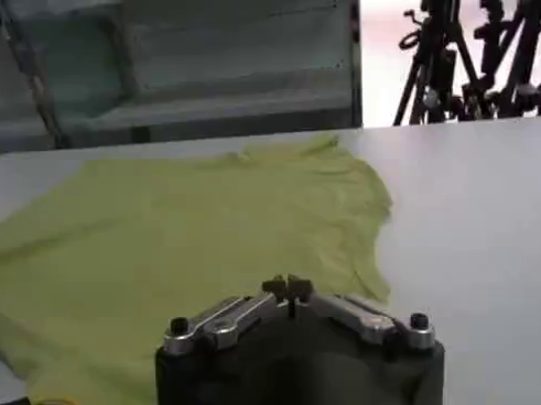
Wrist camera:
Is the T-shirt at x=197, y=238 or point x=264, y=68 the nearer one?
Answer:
The closer one is the T-shirt at x=197, y=238.
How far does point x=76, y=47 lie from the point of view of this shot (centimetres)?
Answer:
Depth: 126.5 centimetres.
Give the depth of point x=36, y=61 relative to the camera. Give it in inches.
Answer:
It's 43.6 inches away.
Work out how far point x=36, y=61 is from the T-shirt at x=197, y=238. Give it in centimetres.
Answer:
Close to 105.5 centimetres.
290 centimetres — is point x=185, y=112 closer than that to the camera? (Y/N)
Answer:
Y
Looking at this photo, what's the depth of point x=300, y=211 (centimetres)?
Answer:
I'd say 41.0 centimetres.
